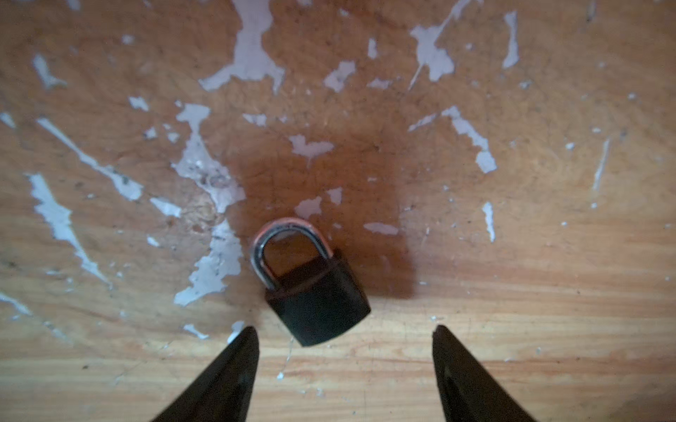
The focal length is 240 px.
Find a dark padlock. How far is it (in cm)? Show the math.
Pixel: (318, 299)
Opposite edges: (269, 222), (340, 334)
Size in pixels = √((340 - 269)² + (334 - 222)²) = 133 px
Physical size ≈ 4.9 cm
Distance from the camera = focal length · physical size / size in pixels = 240 · 4.9 / 133 = 8.8 cm
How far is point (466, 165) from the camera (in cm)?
9.0
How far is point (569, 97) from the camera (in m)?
0.086
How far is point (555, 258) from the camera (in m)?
0.115
